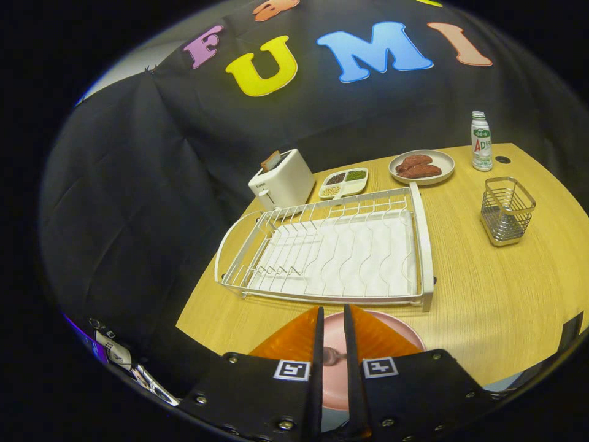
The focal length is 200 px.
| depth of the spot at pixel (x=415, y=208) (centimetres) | 22.4 |
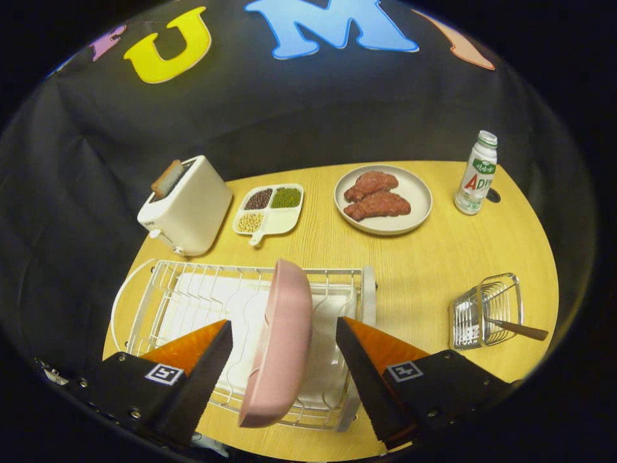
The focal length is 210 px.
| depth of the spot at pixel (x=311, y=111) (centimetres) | 43.7 |
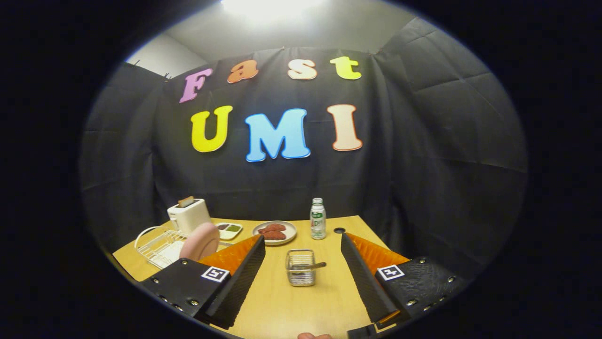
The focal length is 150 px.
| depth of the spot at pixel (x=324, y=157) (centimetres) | 81.3 |
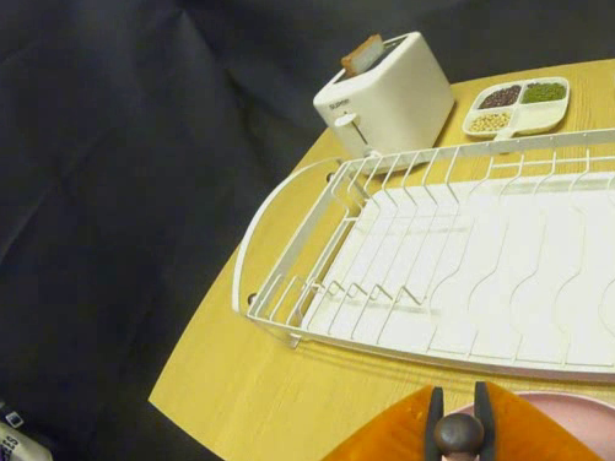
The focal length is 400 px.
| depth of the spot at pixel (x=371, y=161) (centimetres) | 48.4 |
